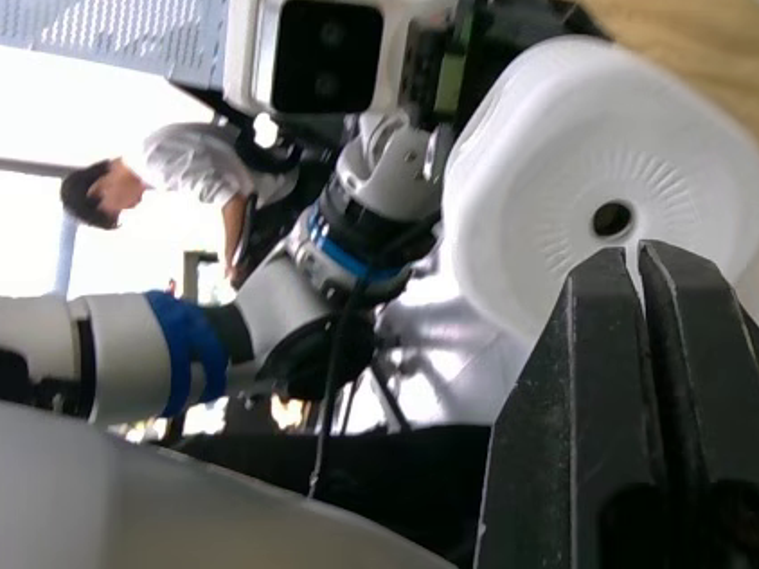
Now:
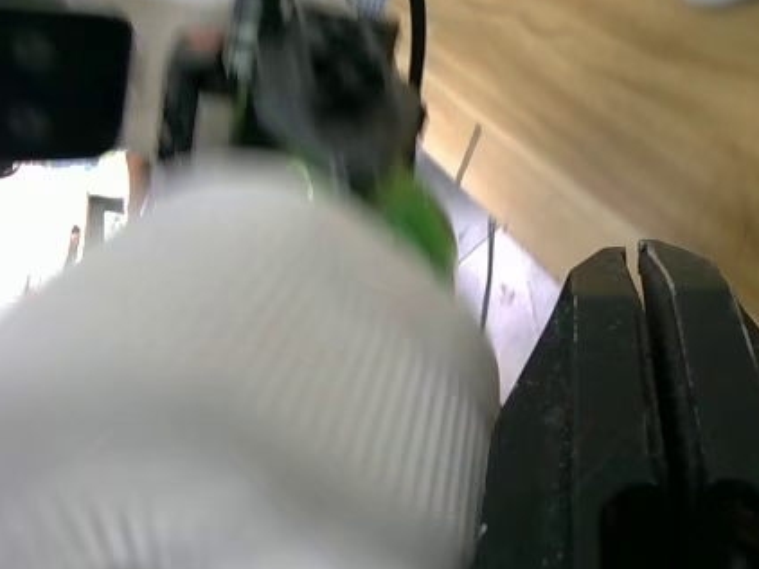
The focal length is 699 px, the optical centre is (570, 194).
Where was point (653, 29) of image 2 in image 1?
[735, 33]
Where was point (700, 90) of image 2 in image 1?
out of view
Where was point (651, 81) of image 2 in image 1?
[735, 76]
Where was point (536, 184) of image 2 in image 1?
hidden
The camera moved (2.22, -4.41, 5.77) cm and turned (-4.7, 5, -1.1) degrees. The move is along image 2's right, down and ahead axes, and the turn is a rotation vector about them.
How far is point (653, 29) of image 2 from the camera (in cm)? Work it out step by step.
Same point in image 1: (735, 33)
Lens distortion: small
Without the rotation = (735, 33) rotated by (4.7, -5, 1.1) degrees = (678, -23)
Disparity in y = -23 - 29 = -52 px
Pixels from centre = -23 - 194 = -217 px
Depth = (focal length · move down - pixels from centre · move ahead) / disparity = (699 · (-4.41) - (-217) · 5.77) / (-52) = (-3082.59 - (-1252.09)) / (-52) = -1830.5 / (-52) = 35.2 cm
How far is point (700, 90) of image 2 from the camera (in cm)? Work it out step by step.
Same point in image 1: out of view, so can't triangulate
Estimated depth ≈ 31.6 cm
